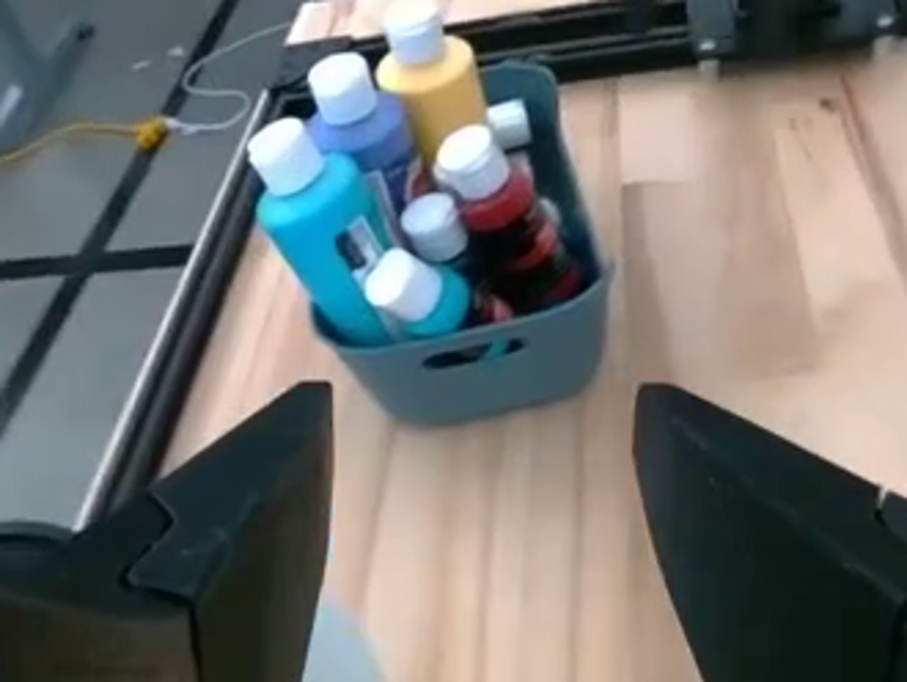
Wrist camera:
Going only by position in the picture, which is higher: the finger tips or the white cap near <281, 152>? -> the white cap near <281, 152>
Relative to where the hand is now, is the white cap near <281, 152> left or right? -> left
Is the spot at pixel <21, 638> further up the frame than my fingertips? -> no
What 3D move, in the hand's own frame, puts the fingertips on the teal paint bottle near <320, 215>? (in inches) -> left: 1.9, then down: 2.0, then forward: 10.6
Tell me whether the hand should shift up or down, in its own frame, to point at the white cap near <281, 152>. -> down
